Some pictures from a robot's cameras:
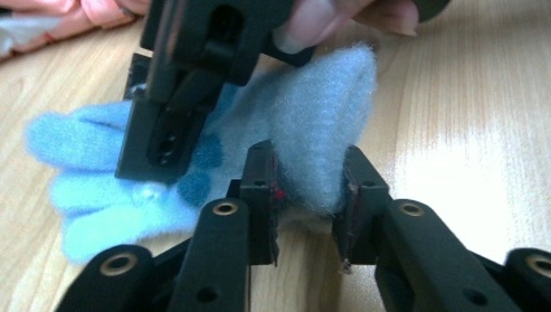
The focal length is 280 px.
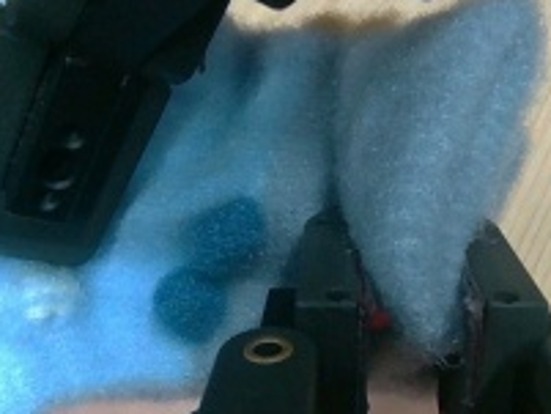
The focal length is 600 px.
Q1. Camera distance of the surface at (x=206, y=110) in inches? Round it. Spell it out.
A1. four inches

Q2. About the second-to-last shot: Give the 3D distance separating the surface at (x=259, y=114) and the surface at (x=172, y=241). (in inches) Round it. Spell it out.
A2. two inches

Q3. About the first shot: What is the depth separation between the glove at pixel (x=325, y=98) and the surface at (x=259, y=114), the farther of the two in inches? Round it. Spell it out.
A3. one inch

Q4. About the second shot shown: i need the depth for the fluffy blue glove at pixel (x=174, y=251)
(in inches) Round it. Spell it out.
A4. four inches

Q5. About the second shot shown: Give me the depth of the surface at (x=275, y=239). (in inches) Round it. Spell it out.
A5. four inches

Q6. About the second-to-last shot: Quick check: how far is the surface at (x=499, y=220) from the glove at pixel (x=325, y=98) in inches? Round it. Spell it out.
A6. three inches

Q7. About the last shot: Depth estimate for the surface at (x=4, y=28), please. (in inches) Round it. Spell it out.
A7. three inches

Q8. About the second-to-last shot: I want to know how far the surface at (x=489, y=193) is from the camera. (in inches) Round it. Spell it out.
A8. four inches

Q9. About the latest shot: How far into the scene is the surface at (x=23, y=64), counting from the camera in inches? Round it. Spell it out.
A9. three inches

